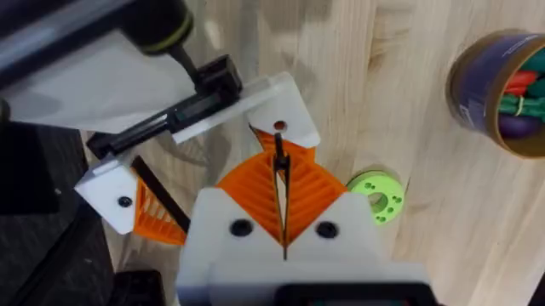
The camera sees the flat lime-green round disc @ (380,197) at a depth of 47 centimetres.
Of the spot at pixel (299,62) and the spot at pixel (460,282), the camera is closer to the spot at pixel (299,62).
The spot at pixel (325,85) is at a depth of 39 centimetres.
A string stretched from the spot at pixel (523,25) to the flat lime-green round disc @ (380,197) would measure 29 centimetres.
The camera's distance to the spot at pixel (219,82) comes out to 19 centimetres.
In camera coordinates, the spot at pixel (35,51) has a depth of 8 centimetres.
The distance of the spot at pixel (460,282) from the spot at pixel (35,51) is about 70 centimetres.
